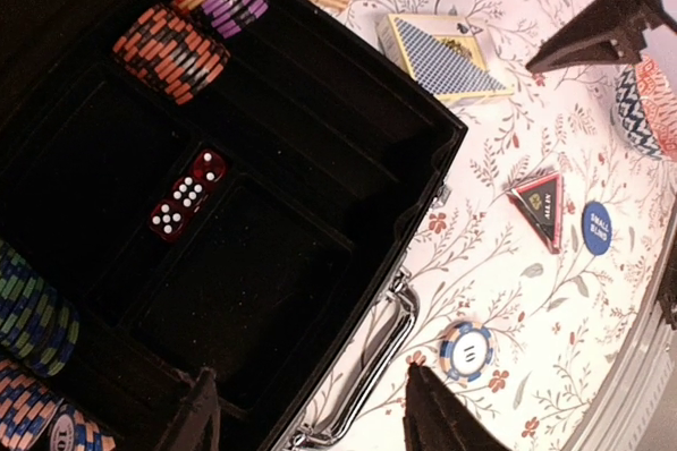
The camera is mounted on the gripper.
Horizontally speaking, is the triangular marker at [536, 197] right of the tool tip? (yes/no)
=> Yes
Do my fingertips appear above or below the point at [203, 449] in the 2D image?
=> In the 2D image, the fingertips are above the point at [203, 449].
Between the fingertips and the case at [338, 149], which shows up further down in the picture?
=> In the picture, the fingertips appear further down.
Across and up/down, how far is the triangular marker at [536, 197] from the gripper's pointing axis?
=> The gripper should go 167 millimeters to the right and 28 millimeters down.
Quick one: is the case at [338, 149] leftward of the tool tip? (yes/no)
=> No
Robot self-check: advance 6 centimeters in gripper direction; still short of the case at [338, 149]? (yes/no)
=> Yes
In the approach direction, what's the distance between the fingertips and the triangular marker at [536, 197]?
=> 164 millimeters more.
